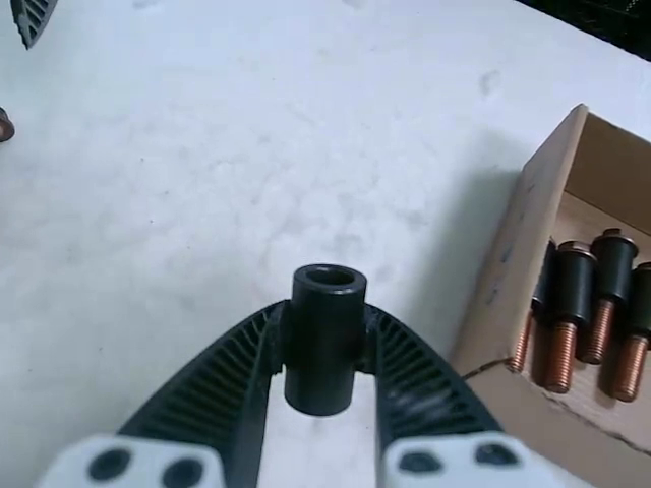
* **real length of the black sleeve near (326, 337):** 0.042m
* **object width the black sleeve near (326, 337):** 0.020m
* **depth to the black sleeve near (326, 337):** 0.120m
